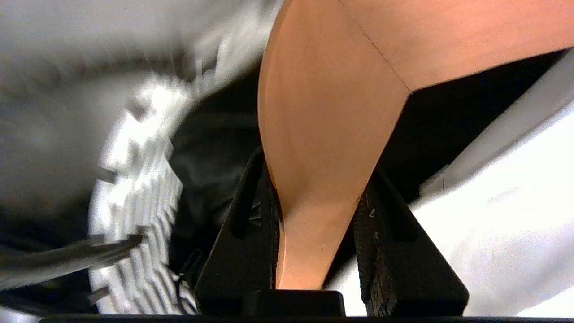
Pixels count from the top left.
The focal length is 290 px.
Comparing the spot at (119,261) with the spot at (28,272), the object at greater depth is the spot at (119,261).
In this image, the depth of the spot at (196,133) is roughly 0.15 m.
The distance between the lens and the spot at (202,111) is 0.15 m.
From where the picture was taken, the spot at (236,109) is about 0.15 m away.
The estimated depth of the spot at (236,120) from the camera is 0.15 m.
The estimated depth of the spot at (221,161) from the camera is 0.17 m.
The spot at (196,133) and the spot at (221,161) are 0.02 m apart.
